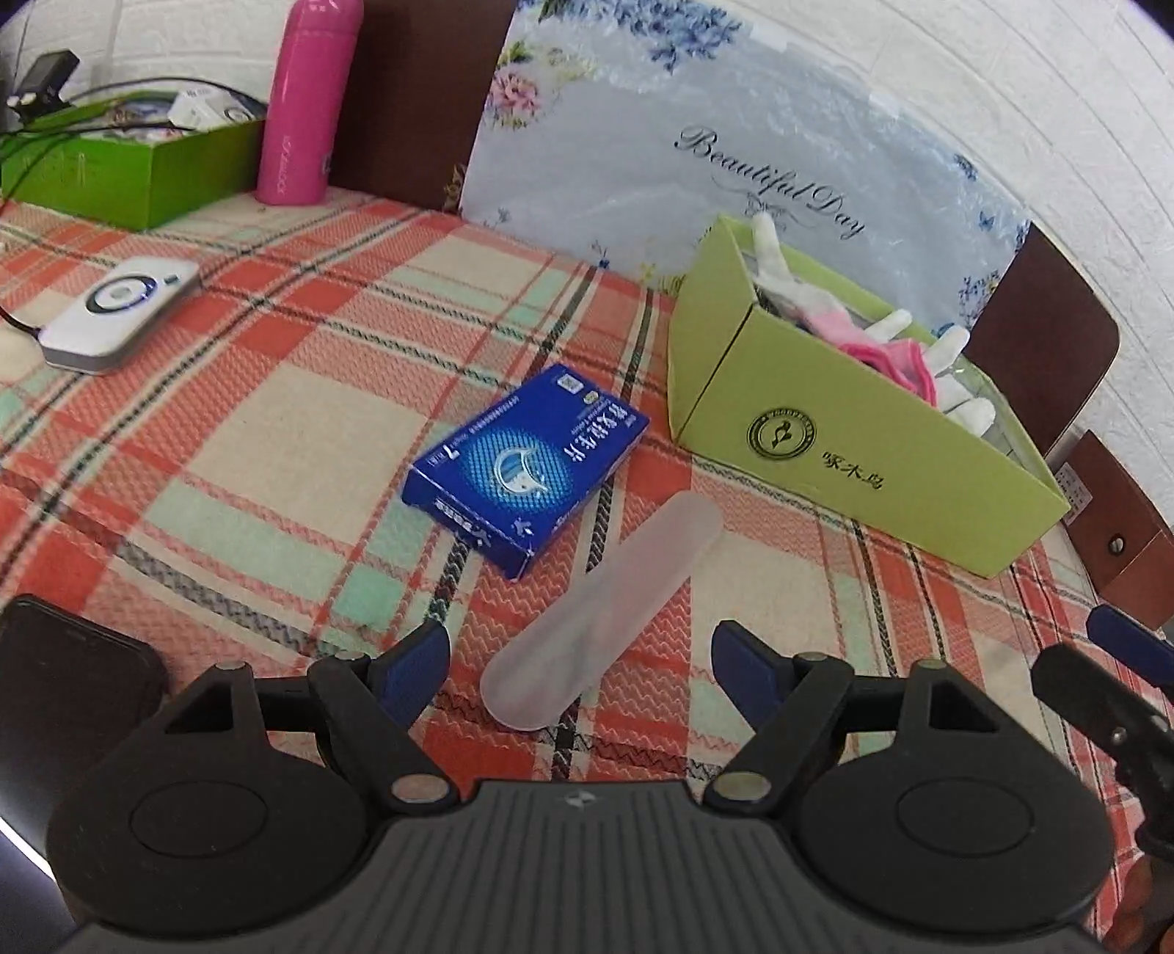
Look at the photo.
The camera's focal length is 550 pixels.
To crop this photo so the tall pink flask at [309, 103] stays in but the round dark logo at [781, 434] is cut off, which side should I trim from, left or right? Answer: right
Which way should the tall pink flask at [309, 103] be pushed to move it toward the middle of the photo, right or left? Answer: right
